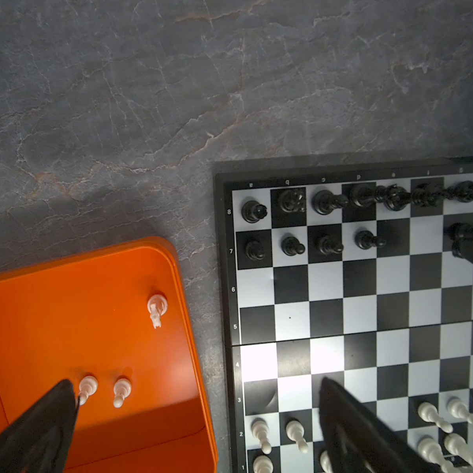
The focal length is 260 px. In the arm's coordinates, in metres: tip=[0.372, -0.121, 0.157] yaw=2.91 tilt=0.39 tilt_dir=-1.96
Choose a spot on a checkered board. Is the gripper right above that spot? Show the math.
Checkered board: pixel (391, 319)
Where the gripper would land: (186, 305)
Offset right in the picture ≈ 0.191 m
Offset up in the picture ≈ -0.029 m
Picture right, in the arm's axes = (cos(yaw), sin(yaw)) = (cos(2.91), sin(2.91)) = (-0.973, 0.230)
Picture up, in the arm's axes = (-sin(yaw), cos(yaw)) = (-0.230, -0.973)
Move = offset right * picture right + offset up * picture up = 0.191 * (-0.973, 0.230) + (-0.029) * (-0.230, -0.973) = (-0.179, 0.072) m
New position = tip + move = (0.372, -0.121) + (-0.179, 0.072) = (0.193, -0.049) m
Length of the move = sqrt((-0.179)^2 + 0.072^2) = 0.193 m
Lined up (within 0.02 m)? 0.193 >= 0.02, so no
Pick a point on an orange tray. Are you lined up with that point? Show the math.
Orange tray: pixel (10, 332)
Where the gripper would land: (186, 305)
Offset right in the picture ≈ -0.155 m
Offset up in the picture ≈ -0.035 m
Picture right, in the arm's axes = (cos(yaw), sin(yaw)) = (cos(2.91), sin(2.91)) = (-0.973, 0.230)
Picture up, in the arm's axes = (-sin(yaw), cos(yaw)) = (-0.230, -0.973)
Move = offset right * picture right + offset up * picture up = -0.155 * (-0.973, 0.230) + (-0.035) * (-0.230, -0.973) = (0.159, -0.002) m
New position = tip + move = (0.372, -0.121) + (0.159, -0.002) = (0.531, -0.123) m
Length of the move = sqrt(0.159^2 + (-0.002)^2) = 0.159 m
Lined up (within 0.02 m)? 0.159 >= 0.02, so no
